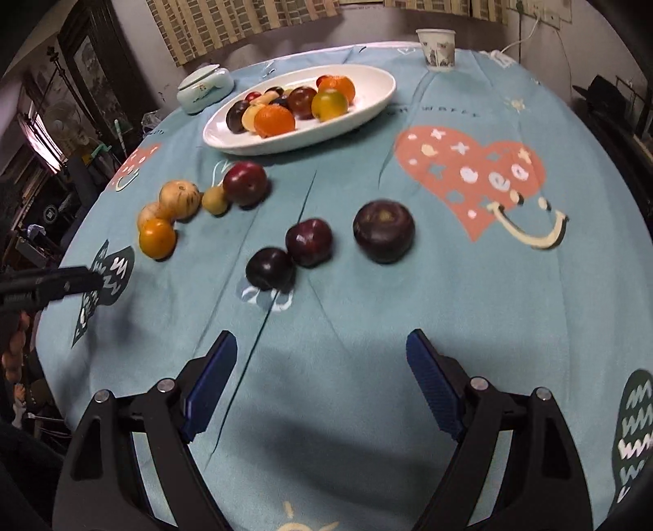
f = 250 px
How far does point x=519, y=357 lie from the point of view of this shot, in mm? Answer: Depth: 106 millimeters.
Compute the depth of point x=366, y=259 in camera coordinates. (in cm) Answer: Roughly 16.2 centimeters from the viewpoint.
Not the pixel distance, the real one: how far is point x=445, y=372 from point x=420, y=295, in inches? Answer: Somewhere around 2.8 inches.
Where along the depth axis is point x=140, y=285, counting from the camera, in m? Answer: Roughly 0.199 meters.
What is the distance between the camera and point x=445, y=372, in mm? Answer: The camera is 77 millimeters from point x=445, y=372.
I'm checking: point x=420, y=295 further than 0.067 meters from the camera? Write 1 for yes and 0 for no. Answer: 1
